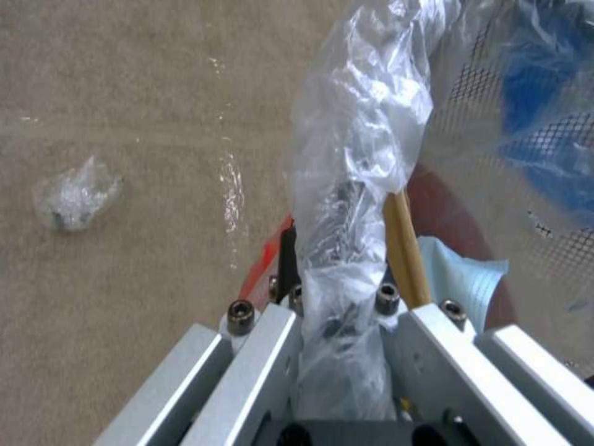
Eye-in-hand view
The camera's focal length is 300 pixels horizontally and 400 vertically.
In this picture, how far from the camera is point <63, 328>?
approximately 38.9 centimeters
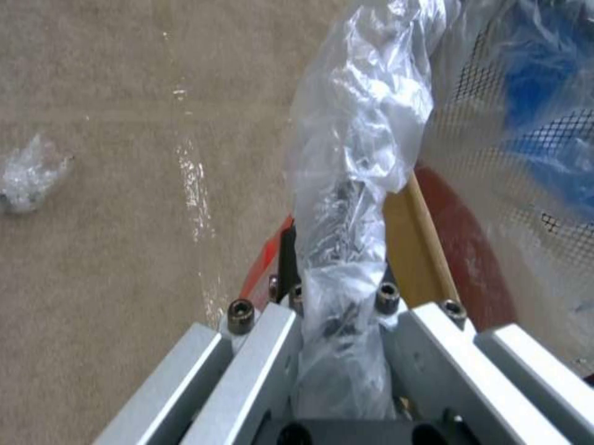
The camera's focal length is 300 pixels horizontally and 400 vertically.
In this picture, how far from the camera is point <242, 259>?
approximately 54.7 centimeters
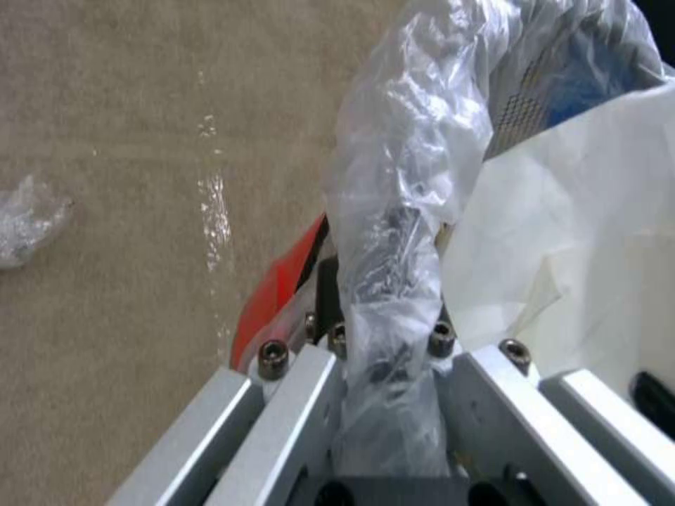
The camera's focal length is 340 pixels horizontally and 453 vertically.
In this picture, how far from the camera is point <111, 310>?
approximately 42.8 centimeters
